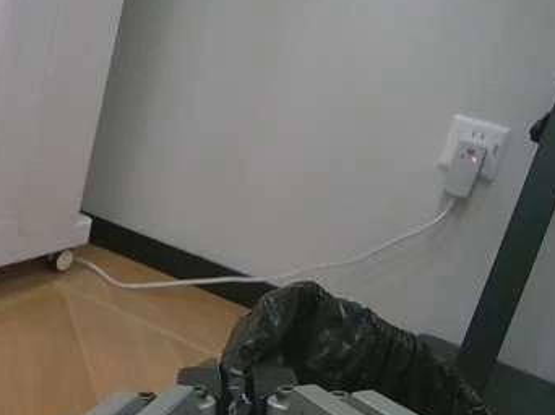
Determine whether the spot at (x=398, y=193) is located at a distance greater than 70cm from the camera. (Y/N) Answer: Y
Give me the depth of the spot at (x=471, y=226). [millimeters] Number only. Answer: 1057
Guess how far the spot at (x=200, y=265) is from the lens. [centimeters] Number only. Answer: 121.5
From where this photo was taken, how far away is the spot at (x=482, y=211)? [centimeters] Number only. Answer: 105.0
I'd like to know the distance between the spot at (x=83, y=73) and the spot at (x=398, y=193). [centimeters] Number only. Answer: 54.1
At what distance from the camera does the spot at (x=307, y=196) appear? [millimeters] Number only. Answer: 1142
